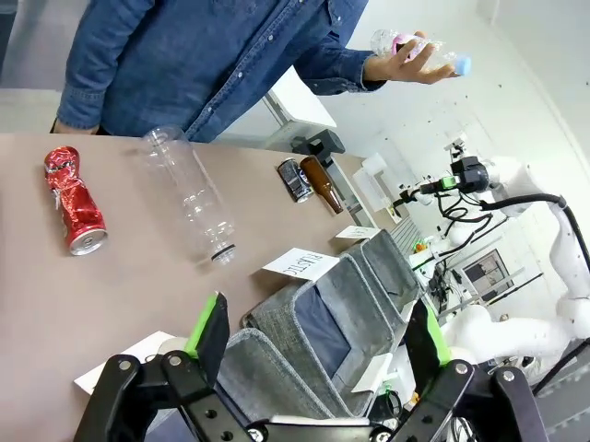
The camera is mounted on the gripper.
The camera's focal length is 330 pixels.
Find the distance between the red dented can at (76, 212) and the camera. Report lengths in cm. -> 32 centimeters
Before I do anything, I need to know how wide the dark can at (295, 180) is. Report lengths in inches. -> 2 inches
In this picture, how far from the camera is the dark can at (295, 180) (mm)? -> 844 millimeters
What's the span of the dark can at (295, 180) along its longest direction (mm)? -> 114 millimeters
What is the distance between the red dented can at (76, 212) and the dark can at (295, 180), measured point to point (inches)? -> 23 inches
